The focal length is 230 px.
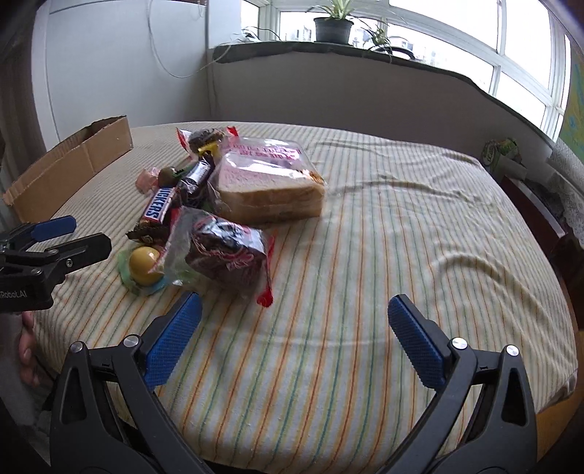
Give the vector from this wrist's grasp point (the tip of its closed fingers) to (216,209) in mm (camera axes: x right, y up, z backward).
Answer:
(-56, 52, -25)

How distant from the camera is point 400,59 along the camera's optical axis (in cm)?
49.1

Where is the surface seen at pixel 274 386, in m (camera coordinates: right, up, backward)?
(-0.009, -0.074, -0.088)

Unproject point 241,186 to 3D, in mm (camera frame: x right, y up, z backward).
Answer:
(-37, 31, -152)

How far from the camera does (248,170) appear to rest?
0.537ft

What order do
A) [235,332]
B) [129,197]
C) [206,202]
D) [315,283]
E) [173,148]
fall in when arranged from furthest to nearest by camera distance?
[173,148]
[129,197]
[206,202]
[315,283]
[235,332]

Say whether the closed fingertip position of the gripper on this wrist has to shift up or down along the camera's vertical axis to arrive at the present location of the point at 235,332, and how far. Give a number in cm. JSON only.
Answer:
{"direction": "down", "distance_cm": 1.8}

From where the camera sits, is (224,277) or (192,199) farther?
(192,199)

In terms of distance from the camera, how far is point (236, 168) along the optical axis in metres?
0.164

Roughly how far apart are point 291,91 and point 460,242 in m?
0.703

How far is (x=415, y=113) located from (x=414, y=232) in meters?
0.657

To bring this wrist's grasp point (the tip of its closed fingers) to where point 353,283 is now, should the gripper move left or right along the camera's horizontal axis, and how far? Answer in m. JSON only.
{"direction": "right", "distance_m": 0.037}

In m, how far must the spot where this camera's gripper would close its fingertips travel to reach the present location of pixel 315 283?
0.014

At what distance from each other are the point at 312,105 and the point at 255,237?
27.64 inches

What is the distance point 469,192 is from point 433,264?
17.9cm

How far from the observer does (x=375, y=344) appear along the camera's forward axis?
0.344ft

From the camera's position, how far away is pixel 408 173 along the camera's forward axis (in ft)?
0.831

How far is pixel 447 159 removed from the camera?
302 mm

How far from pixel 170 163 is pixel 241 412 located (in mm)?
281

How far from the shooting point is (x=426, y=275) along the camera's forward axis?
138 millimetres

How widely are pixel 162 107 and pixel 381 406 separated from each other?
77.0 cm

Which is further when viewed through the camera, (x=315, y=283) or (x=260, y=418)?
(x=315, y=283)

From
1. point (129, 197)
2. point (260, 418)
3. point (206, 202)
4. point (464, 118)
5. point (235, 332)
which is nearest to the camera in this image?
point (260, 418)

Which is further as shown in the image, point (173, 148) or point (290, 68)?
point (290, 68)

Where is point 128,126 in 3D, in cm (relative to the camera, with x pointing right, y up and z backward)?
(-28.0, 17.6, -27.4)

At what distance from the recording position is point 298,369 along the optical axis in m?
0.095

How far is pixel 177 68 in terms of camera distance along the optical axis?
19.79 inches
